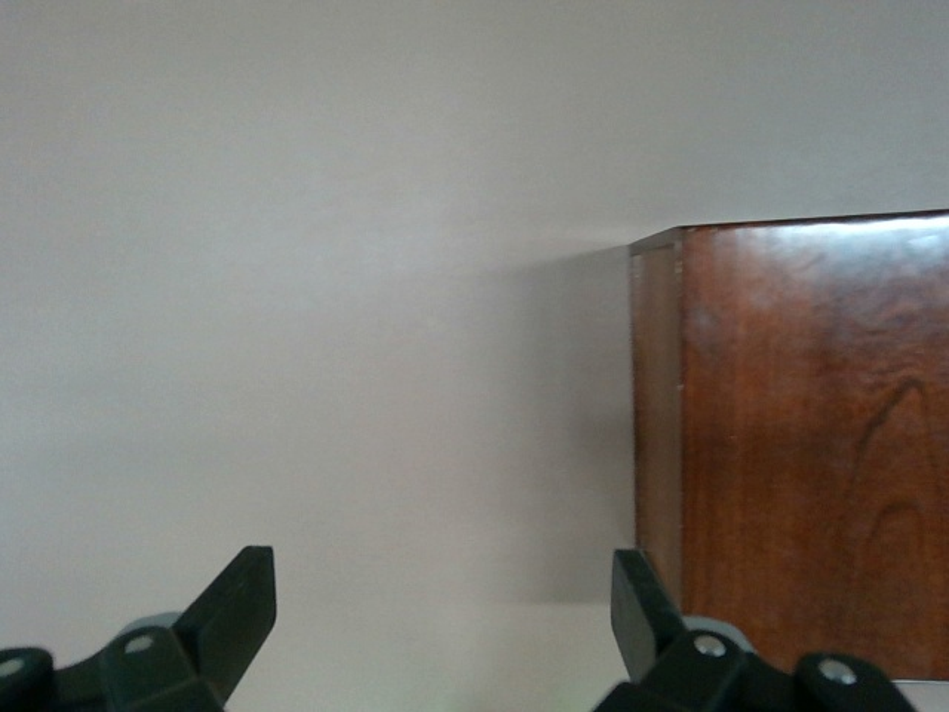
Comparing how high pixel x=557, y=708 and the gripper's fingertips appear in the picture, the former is lower.
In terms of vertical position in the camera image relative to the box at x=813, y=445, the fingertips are further down.
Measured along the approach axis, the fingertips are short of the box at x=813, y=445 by 0.241 meters.
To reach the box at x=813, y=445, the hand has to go right.
